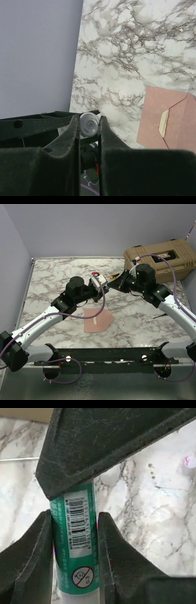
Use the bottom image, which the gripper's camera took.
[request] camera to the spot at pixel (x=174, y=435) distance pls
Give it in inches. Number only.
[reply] 19.1
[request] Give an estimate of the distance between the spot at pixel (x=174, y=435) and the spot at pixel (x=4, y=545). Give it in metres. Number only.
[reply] 0.289
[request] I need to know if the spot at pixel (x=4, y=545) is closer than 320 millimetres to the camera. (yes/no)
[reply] no
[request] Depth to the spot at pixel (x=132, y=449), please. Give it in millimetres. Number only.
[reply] 107
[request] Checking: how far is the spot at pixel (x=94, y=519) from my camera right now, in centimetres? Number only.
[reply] 13.3
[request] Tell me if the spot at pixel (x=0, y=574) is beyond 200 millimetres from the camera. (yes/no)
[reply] no
